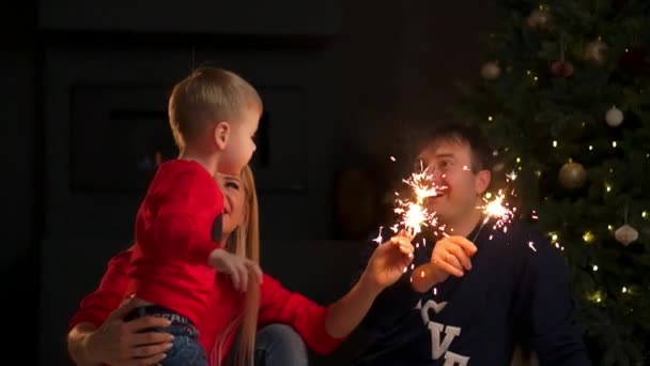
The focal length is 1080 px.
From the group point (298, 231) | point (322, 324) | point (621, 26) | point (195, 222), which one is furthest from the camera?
point (298, 231)

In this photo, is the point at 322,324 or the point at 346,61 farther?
the point at 346,61

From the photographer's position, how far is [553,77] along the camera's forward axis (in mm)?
3039

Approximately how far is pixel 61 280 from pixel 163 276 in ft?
5.90

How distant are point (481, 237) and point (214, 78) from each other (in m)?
0.92

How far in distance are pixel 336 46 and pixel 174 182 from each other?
228 cm

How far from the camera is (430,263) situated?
2.24 metres

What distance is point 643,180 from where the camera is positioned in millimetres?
2896

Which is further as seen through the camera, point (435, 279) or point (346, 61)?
point (346, 61)

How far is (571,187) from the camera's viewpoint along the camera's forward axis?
299cm

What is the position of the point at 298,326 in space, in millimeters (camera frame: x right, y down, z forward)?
(-51, 280, 2098)

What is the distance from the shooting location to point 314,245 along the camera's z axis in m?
3.52

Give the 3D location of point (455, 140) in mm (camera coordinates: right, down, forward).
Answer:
(305, -98, 2508)

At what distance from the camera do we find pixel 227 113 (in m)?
1.76

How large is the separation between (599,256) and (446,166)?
72 cm

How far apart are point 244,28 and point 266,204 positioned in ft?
2.04

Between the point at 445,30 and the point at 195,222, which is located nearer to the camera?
the point at 195,222

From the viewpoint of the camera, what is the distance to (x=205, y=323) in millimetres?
1971

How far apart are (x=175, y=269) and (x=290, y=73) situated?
2.11 m

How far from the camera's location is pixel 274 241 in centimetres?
352

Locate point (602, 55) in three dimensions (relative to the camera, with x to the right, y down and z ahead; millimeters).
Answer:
(763, -351, 2963)

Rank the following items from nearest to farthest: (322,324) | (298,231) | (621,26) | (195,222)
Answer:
(195,222)
(322,324)
(621,26)
(298,231)

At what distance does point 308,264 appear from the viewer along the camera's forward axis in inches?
139
